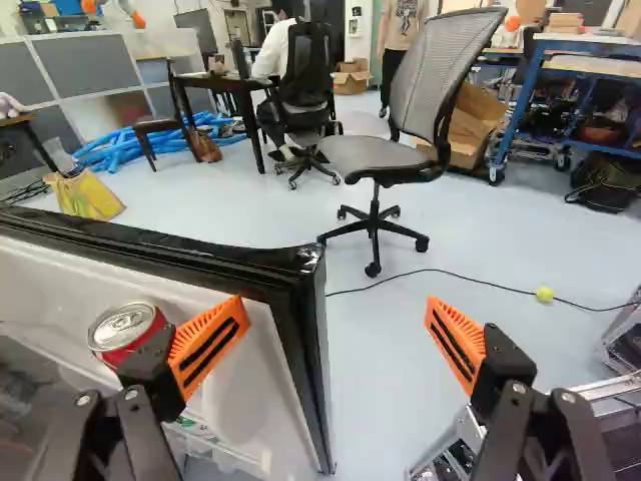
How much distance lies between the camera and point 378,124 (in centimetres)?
351.9

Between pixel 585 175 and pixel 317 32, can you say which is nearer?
pixel 317 32

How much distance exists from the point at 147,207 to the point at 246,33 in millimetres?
9232

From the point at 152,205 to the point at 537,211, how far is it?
2.83m

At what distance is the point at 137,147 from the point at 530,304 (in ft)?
12.12

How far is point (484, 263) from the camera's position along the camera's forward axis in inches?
50.46

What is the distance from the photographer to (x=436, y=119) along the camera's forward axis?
36.58 inches

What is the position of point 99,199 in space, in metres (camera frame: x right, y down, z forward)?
(-1.614, -0.351, 1.640)

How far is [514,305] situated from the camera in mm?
1069

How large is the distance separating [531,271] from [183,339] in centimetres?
156.7

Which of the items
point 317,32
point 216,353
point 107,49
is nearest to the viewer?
point 216,353

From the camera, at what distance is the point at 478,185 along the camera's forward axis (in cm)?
196.6

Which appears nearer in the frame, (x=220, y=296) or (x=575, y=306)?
(x=220, y=296)

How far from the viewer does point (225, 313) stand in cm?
16.3

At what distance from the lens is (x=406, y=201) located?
179.8 centimetres

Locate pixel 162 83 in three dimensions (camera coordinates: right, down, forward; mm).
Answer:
(-2064, -2048, 2883)

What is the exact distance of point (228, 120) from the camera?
3.16 meters

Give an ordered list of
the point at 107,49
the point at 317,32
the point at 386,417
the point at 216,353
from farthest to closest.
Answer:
the point at 107,49
the point at 317,32
the point at 386,417
the point at 216,353

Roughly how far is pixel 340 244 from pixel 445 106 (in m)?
0.83

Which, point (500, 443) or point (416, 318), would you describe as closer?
point (500, 443)

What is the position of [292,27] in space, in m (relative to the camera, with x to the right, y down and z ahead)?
(-0.228, -1.349, 1.423)

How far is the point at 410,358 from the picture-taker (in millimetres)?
901

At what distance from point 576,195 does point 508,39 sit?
2657 mm
